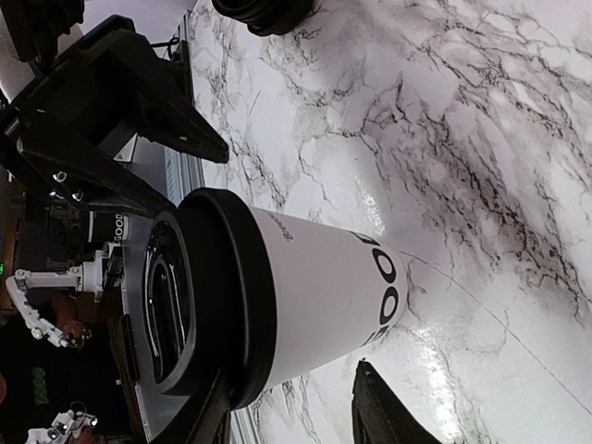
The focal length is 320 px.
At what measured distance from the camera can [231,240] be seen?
3.71 inches

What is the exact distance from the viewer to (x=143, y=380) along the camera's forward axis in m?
0.576

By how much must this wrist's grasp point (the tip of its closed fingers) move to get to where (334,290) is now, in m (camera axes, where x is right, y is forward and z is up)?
(0.016, 0.022, 0.026)

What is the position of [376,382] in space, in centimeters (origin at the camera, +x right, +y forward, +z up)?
(2.5, 7.9, -4.5)

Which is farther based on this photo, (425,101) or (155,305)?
(425,101)

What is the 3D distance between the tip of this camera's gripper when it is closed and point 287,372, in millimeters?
7

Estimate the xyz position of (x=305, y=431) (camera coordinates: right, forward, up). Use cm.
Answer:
(1.4, 21.1, -16.5)

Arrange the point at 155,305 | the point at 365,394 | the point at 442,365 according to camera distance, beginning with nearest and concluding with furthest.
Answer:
the point at 365,394, the point at 155,305, the point at 442,365

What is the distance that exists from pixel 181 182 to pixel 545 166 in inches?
16.73

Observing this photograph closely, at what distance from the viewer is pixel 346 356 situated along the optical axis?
192mm

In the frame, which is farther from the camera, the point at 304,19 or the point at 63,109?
the point at 304,19

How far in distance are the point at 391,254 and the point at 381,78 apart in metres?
0.115

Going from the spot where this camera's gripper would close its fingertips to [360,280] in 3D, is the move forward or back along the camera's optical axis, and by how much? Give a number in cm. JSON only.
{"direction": "forward", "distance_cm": 3.6}

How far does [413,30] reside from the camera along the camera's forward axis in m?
0.170

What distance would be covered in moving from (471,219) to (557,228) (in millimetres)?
45

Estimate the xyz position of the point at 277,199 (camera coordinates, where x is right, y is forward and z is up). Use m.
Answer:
(-0.009, 0.263, 0.017)

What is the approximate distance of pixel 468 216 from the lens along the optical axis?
143 mm

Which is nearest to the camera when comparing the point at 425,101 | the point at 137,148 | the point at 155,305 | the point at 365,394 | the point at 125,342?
the point at 365,394

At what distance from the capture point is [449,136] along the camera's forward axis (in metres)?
0.153

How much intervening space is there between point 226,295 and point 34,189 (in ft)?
0.442

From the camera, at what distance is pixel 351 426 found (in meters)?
0.181

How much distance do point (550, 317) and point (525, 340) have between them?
1.6 cm

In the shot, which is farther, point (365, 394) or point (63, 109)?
point (63, 109)

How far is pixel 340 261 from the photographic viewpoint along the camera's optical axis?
0.412ft

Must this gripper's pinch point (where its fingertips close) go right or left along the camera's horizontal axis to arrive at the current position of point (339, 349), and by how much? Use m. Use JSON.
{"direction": "right", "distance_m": 0.020}

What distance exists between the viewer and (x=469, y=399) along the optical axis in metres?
0.127

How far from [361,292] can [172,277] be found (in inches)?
2.96
